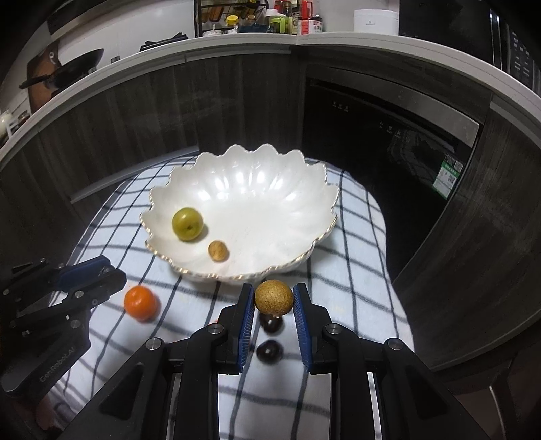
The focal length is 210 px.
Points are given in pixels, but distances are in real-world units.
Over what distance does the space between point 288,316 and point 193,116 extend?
2.173ft

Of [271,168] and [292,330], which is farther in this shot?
[271,168]

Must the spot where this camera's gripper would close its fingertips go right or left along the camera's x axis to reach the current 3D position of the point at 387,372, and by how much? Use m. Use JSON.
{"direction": "right", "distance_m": 0.037}

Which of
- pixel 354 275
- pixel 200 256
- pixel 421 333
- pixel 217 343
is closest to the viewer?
pixel 217 343

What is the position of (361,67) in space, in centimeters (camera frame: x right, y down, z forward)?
(22.2, -41.6, 36.2)

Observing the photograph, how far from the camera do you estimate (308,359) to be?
64mm

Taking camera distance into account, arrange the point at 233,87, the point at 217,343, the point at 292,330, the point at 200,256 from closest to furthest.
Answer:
the point at 217,343 → the point at 292,330 → the point at 200,256 → the point at 233,87

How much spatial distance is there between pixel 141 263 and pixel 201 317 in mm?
140

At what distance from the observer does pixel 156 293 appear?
0.24 meters

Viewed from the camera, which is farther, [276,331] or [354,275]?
[354,275]

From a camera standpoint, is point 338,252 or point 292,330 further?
point 338,252

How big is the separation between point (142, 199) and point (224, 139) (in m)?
0.42

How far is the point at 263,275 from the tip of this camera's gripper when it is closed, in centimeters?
7.7

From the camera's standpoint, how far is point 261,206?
35.1 centimetres

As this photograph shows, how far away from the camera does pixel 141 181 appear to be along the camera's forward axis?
1.393 ft

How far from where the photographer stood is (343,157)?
1.949 feet

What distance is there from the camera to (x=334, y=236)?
304mm

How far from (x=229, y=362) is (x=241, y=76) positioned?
0.74m

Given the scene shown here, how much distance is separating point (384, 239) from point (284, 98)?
0.63m

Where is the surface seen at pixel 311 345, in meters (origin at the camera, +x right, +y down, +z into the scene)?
(0.014, 0.041, 0.068)

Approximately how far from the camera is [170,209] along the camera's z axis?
0.31 m

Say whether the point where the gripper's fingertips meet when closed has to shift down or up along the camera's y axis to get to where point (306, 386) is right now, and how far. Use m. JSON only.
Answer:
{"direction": "down", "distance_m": 0.118}

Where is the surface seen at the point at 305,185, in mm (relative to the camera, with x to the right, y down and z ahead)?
(53, -80, 336)

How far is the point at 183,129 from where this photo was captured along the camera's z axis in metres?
0.59

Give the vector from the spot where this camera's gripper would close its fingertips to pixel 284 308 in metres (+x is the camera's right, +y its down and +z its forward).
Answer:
(0.005, 0.005, -0.019)

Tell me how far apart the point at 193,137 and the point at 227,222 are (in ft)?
1.60

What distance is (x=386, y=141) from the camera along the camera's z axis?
0.41m
